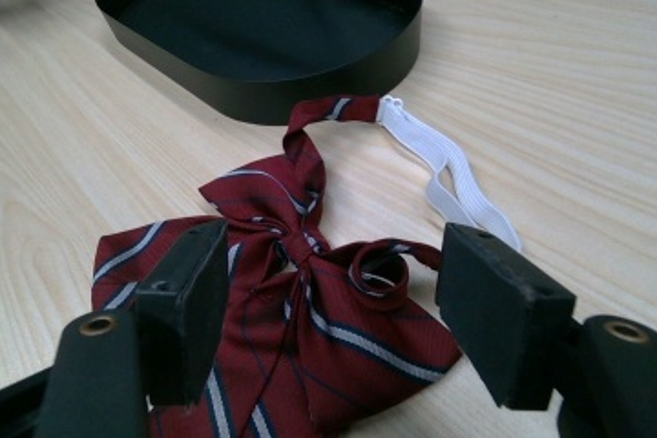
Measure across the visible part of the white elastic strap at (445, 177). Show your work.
True size ≈ 2.5 cm
Opposite edges: (426, 191), (469, 162)
Apparent size = √((469 − 426)² + (191 − 162)²) = 52 px
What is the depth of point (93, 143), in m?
0.25
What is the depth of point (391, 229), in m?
0.17
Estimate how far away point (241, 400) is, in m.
0.14
